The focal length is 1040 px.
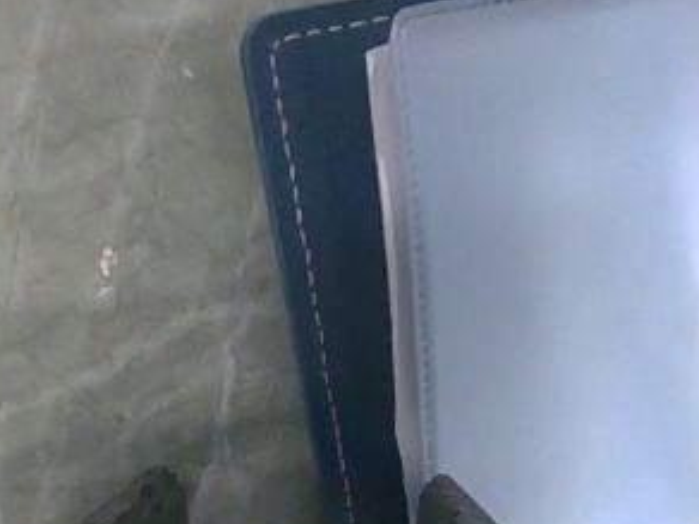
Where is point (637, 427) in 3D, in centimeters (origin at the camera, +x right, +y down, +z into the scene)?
(4.7, 2.7, 16.6)

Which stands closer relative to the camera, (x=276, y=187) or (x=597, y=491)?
(x=276, y=187)

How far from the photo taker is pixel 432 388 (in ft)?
0.503

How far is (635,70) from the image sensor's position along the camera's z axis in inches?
6.00

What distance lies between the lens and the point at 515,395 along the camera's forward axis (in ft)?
0.517

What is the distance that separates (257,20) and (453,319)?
5.0 cm

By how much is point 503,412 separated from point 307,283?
0.037 metres

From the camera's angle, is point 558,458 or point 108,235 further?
point 558,458

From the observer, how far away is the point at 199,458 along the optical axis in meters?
0.150

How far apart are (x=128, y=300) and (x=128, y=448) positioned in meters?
0.022

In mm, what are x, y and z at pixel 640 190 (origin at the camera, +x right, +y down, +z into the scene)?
(43, -10, 157)

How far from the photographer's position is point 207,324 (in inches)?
5.76

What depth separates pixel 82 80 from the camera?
134 mm

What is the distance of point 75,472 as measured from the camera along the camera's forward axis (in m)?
0.145

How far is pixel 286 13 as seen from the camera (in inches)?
5.48

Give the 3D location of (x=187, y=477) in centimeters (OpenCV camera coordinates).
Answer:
(-2.4, 3.2, 15.0)

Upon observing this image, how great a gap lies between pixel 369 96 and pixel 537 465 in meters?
0.064

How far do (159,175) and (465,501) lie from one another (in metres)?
0.059

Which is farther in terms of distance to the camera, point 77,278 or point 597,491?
point 597,491

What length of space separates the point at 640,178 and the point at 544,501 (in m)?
0.053

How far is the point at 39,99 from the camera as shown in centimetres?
13.3
